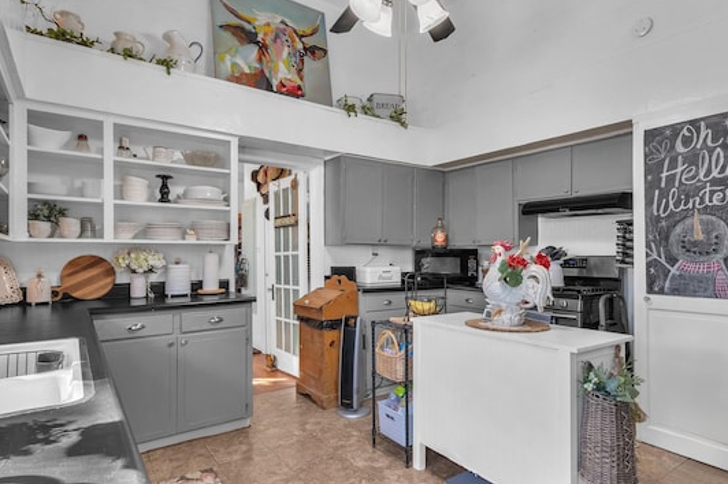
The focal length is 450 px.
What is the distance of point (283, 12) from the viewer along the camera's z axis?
4.19 metres

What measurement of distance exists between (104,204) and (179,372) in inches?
48.3

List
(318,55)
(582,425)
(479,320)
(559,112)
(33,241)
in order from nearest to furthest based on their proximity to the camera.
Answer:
(582,425)
(479,320)
(33,241)
(559,112)
(318,55)

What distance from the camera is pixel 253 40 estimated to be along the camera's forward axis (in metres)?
3.92

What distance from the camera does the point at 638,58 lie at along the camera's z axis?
2.90 metres

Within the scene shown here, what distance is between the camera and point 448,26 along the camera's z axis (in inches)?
107

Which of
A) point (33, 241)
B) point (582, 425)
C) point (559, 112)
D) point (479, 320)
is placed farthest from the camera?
point (559, 112)

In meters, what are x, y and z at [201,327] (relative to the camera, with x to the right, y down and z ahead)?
(-1.08, 0.57, 3.07)

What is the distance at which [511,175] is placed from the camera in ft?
13.4

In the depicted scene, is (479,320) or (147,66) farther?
(147,66)

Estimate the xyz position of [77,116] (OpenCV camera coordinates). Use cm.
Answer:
(-186, -82, 297)

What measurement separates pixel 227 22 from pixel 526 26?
2620mm

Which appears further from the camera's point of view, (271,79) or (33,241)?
(271,79)

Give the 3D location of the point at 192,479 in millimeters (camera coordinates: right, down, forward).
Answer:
(-938, 1299, 2536)

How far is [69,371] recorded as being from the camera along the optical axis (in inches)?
55.8

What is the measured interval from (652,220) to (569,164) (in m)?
0.92

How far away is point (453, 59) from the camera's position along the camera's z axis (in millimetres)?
4649

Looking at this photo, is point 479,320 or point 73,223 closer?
point 479,320

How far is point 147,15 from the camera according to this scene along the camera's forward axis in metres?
3.54

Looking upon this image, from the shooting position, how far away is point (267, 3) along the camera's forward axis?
4.10 m

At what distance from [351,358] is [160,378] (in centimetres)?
134

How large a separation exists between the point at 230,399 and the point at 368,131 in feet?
8.41

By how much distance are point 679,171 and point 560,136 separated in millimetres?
908
